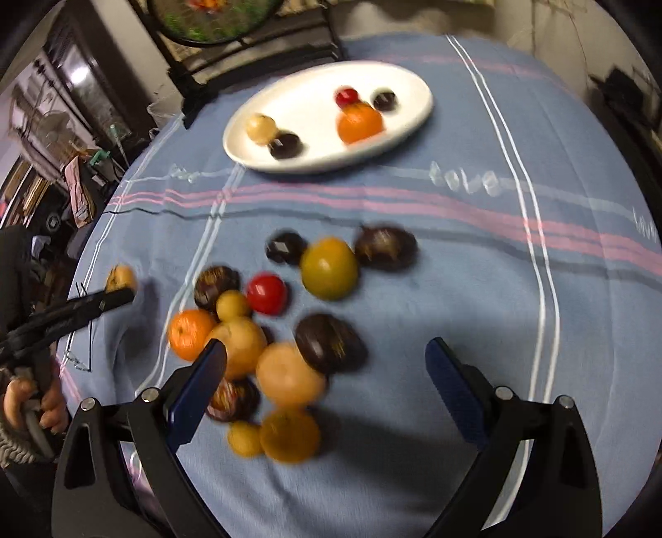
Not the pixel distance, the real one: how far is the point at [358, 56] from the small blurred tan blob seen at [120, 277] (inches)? 20.2 in
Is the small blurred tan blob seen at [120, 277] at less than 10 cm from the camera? no
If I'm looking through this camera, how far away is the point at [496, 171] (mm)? 186 mm
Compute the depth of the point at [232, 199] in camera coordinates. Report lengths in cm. 26.6 cm
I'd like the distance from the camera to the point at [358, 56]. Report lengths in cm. 35.2 cm
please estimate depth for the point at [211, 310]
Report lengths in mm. 197 mm
